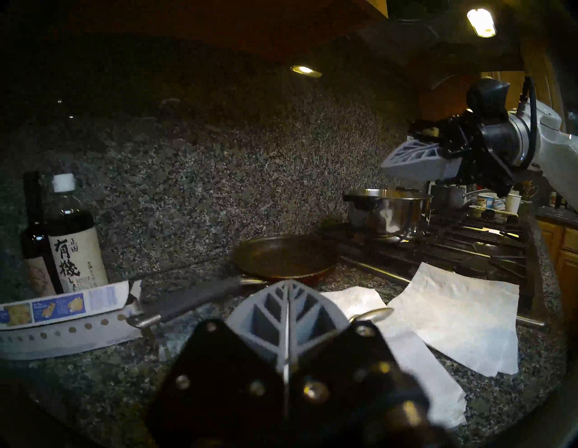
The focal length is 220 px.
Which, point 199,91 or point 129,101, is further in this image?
point 199,91

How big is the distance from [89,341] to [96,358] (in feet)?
0.070

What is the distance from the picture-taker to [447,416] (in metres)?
0.117

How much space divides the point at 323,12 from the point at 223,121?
279mm

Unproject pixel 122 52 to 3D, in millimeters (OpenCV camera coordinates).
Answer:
(-290, -300, 296)

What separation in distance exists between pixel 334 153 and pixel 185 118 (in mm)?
447

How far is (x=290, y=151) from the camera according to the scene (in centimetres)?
57.2

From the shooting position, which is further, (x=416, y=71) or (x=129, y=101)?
(x=416, y=71)

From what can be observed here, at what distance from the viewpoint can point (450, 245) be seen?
50.2 centimetres

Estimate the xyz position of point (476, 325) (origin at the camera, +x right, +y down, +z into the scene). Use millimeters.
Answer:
(250, 134, 247)

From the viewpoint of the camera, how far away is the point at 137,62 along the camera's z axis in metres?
0.319

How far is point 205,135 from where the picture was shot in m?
0.430

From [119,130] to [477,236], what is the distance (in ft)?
2.921

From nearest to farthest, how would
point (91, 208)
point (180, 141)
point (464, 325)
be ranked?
1. point (464, 325)
2. point (91, 208)
3. point (180, 141)

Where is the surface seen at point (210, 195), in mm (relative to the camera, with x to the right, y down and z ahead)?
(-165, -62, 461)

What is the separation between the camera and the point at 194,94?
0.398 meters

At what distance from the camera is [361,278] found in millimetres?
404

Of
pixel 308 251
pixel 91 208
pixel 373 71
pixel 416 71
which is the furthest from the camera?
pixel 416 71

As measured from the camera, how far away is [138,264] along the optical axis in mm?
394

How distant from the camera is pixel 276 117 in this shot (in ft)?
1.718

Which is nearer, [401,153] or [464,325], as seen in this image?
[401,153]

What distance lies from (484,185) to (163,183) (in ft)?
1.588

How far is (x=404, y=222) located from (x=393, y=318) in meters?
0.302
